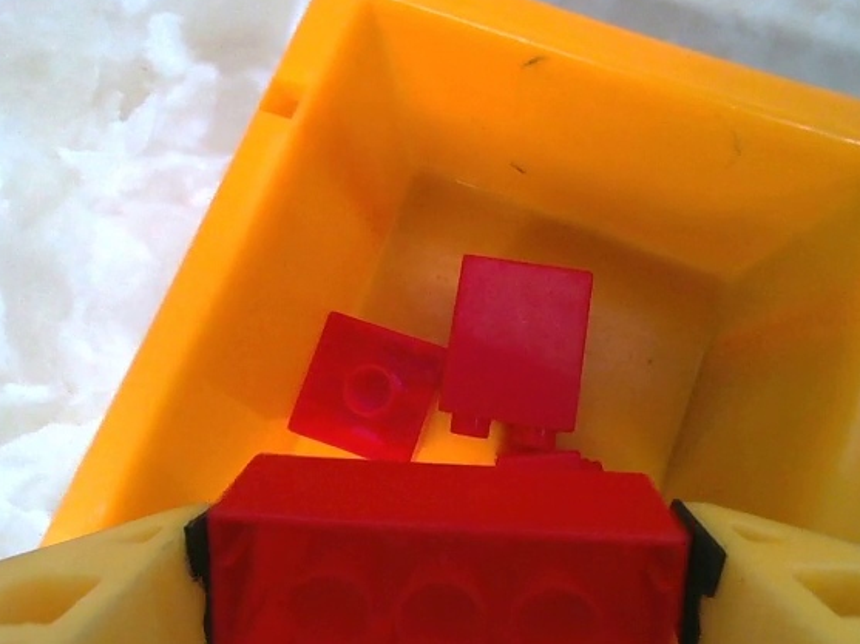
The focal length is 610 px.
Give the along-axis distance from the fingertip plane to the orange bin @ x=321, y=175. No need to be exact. ~6 cm
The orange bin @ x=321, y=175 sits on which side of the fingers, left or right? Left
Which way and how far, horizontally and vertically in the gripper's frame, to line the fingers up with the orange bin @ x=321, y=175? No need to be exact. 3 cm to the left, 4 cm up
